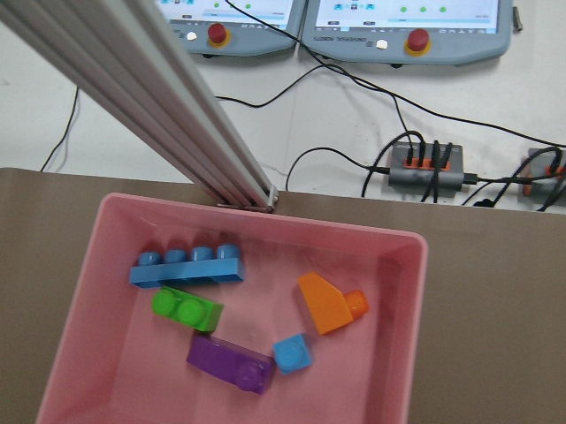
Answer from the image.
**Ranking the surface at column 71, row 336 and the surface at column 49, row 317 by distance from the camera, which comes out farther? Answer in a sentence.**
Out of the surface at column 71, row 336 and the surface at column 49, row 317, the one further from the camera is the surface at column 49, row 317.

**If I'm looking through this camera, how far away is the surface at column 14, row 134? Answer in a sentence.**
The picture puts the surface at column 14, row 134 at a depth of 73.5 cm.

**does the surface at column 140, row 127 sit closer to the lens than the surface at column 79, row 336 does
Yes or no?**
yes

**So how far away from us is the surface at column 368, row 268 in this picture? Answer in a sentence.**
The z-distance from the camera to the surface at column 368, row 268 is 44.9 cm.

